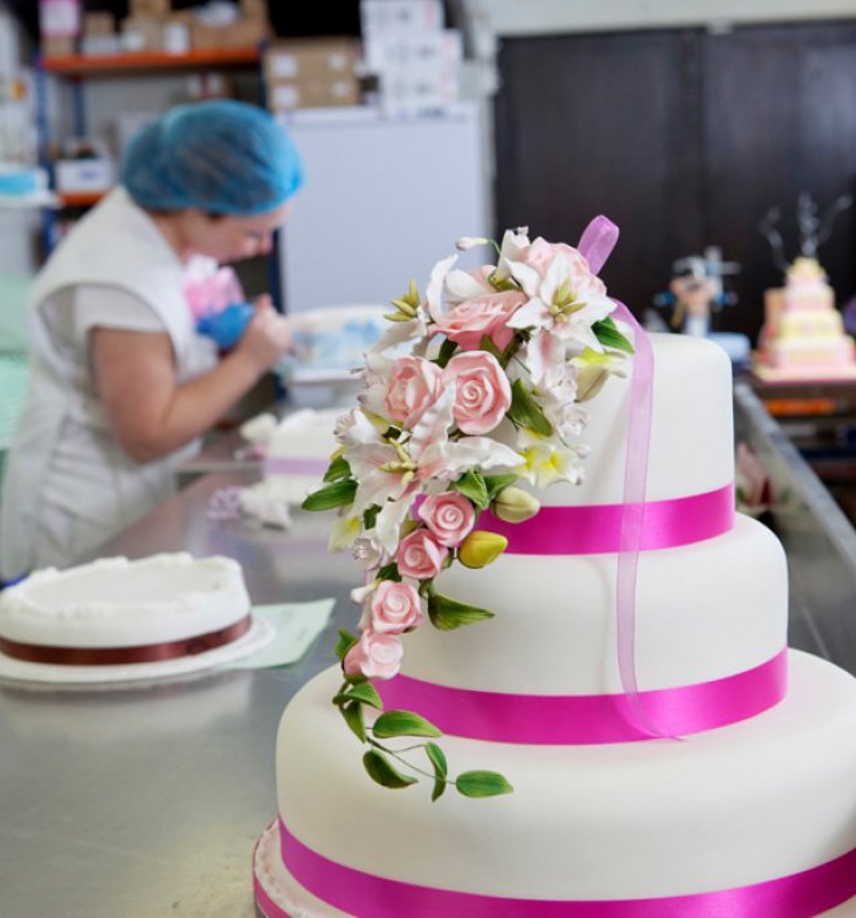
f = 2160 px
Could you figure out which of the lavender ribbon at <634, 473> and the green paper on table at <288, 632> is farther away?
I'd go with the green paper on table.
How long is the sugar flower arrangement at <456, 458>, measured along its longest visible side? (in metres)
About 0.29 metres, I think.
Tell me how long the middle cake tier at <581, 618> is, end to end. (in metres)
around 0.22 metres
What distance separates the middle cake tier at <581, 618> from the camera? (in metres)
The depth is 1.21 metres.
